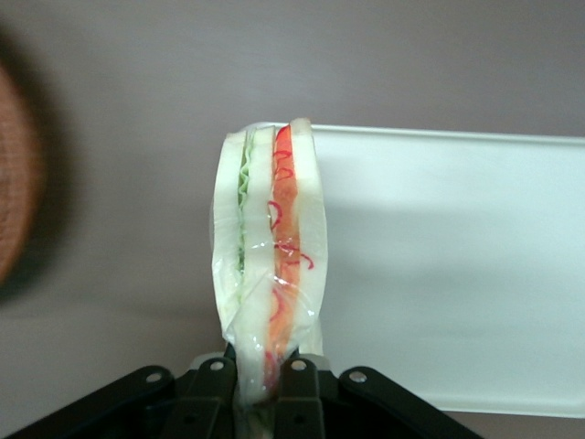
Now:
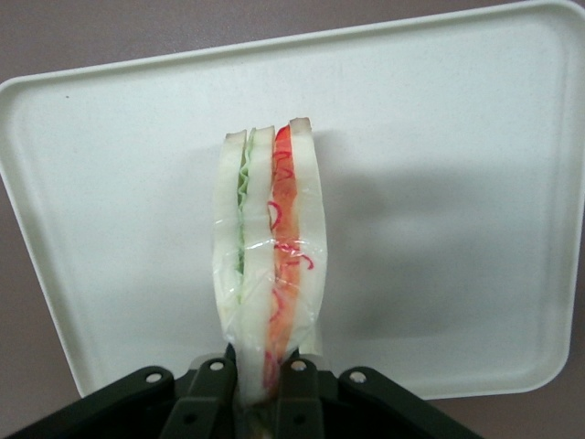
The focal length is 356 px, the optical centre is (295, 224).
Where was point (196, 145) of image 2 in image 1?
[385, 193]
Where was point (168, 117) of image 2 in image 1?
[371, 169]
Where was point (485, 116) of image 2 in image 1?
out of view
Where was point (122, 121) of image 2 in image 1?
[335, 165]
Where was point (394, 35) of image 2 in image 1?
[547, 144]
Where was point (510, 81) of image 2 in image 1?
out of view
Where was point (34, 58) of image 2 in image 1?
[283, 108]
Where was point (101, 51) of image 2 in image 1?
[336, 113]
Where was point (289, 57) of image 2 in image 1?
[471, 144]
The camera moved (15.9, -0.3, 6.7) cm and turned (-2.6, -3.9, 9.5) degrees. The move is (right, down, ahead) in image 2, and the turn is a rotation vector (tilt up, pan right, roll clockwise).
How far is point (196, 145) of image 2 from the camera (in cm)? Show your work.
Same point in image 1: (385, 193)
Lens distortion: small
With the camera's turn undone = (385, 193) rotated by (2.6, 3.9, -9.5) degrees = (404, 159)
Shift in x = 404 - 196 = 208 px
Pixels from centre = 404 - 295 = 109 px
Depth = (focal length * move right - pixels from centre * move ahead) / shift = (356 * 15.9 - 109 * 6.7) / 208 = (5660.4 - 730.3) / 208 = 4930.1 / 208 = 23.7 cm
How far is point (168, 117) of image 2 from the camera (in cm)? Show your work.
Same point in image 1: (371, 169)
Lens distortion: small
With the camera's turn undone = (371, 169) rotated by (2.6, 3.9, -9.5) degrees = (386, 137)
Shift in x = 386 - 168 = 218 px
Pixels from centre = 386 - 295 = 91 px
Depth = (focal length * move right - pixels from centre * move ahead) / shift = (356 * 15.9 - 91 * 6.7) / 218 = (5660.4 - 609.7) / 218 = 5050.7 / 218 = 23.2 cm
